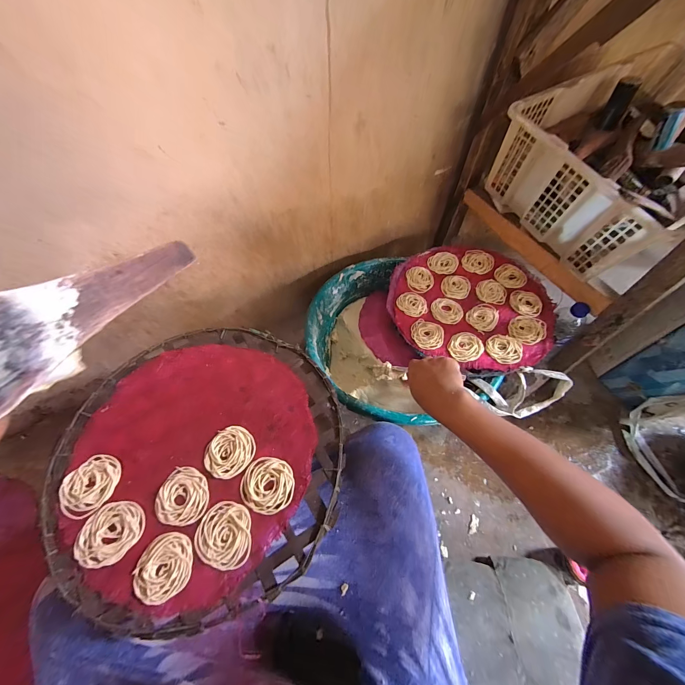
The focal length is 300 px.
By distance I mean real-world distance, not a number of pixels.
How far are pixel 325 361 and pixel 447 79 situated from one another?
65.0cm

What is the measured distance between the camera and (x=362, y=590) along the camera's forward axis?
0.394 metres

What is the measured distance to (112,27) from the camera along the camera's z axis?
0.354 m

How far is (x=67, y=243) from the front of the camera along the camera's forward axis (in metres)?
0.481

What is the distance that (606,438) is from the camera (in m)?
0.704

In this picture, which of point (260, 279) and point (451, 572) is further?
point (260, 279)

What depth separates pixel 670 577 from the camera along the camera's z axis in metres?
0.258

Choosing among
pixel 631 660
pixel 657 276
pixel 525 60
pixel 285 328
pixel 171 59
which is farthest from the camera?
pixel 285 328

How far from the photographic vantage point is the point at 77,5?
1.084 feet

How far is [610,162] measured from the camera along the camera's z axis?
2.034 ft

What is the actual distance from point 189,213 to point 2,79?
0.789ft

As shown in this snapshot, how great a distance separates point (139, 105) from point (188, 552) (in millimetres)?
597

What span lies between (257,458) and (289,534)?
0.106 meters

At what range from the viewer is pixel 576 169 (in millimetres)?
519

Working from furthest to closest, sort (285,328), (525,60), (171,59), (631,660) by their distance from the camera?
(285,328)
(525,60)
(171,59)
(631,660)

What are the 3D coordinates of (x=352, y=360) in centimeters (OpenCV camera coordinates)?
(2.6, 4.7, 76.4)

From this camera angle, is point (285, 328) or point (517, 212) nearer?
point (517, 212)

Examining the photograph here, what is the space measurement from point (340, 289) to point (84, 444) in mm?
582

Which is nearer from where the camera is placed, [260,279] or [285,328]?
[260,279]

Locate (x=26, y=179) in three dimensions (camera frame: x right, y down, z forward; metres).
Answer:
(-0.439, -0.227, 0.416)

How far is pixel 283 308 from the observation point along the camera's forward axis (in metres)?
0.836

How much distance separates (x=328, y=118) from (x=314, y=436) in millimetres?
557

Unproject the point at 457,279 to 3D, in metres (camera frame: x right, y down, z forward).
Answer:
(0.278, -0.151, 0.723)
